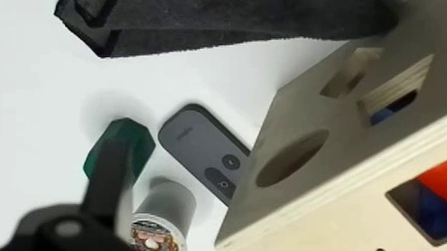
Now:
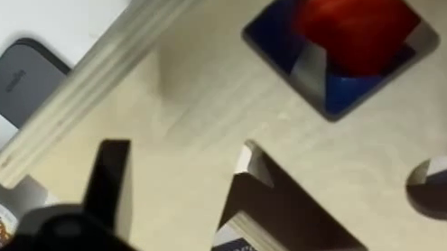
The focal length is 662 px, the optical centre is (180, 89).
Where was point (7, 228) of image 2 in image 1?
[175, 240]
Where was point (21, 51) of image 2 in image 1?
[191, 114]
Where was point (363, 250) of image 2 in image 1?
out of view
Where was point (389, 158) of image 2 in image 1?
out of view
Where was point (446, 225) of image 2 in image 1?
out of view
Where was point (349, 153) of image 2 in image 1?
out of view
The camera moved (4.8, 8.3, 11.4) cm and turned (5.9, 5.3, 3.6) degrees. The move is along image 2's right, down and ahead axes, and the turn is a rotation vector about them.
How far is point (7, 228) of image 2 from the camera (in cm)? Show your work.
Match in image 1: (175, 240)
Lens distortion: small
Without the rotation = (175, 240) rotated by (-5.9, -5.3, -3.6) degrees = (125, 317)
Disparity in x = 125 − 7 = 118 px
Pixels from centre = 125 − 180 = -55 px
Depth = (focal length × move right − pixels from centre × move ahead) / disparity = (662 × 4.8 − (-55) × 11.4) / 118 = (3177.6 − (-627)) / 118 = 3804.6 / 118 = 32.2 cm
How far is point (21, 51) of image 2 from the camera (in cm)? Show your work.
Match in image 1: (191, 114)
Lens distortion: small
Without the rotation = (191, 114) rotated by (-5.9, -5.3, -3.6) degrees = (133, 184)
Disparity in y = 184 − 51 = 133 px
Pixels from centre = 184 − 89 = 95 px
Depth = (focal length × move down − pixels from centre × move ahead) / disparity = (662 × 8.3 − 95 × 11.4) / 133 = (5494.6 − 1083) / 133 = 4411.6 / 133 = 33.2 cm
